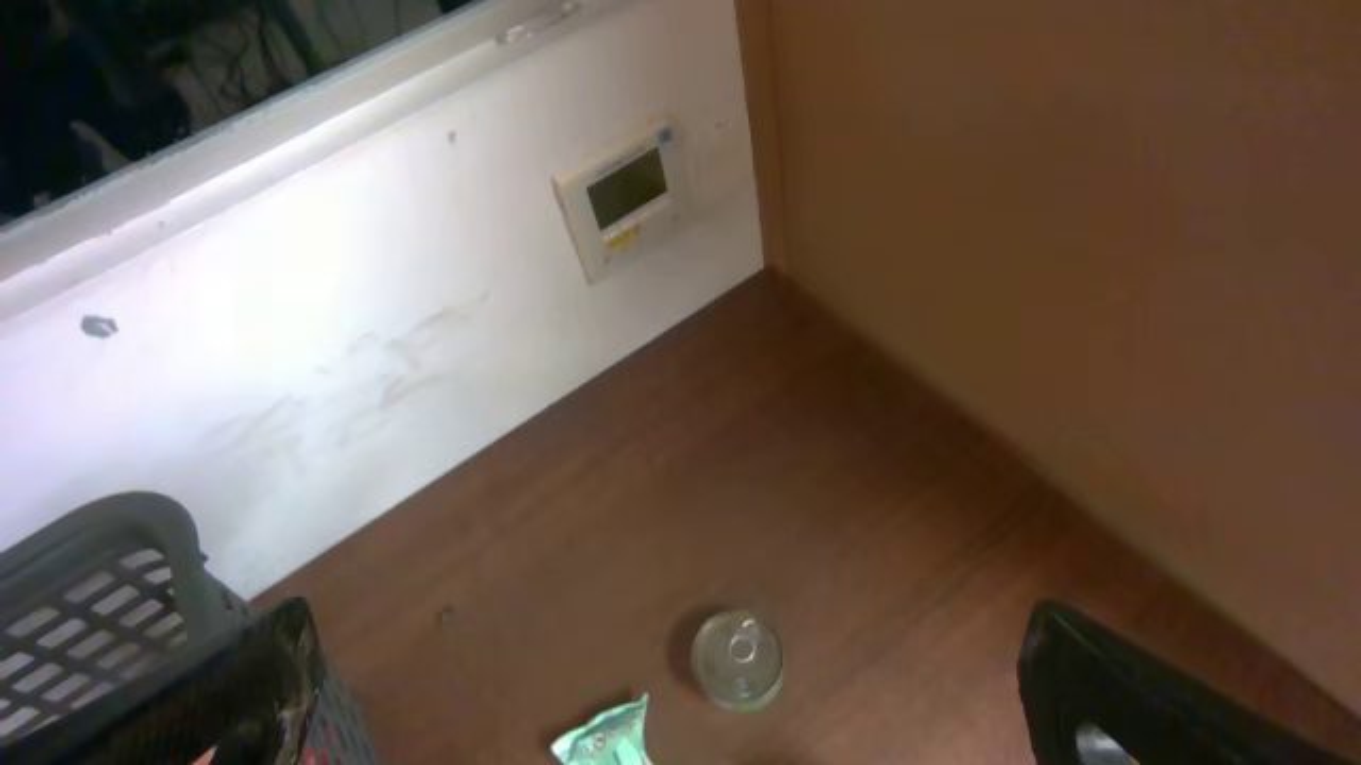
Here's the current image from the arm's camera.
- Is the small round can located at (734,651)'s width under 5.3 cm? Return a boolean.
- False
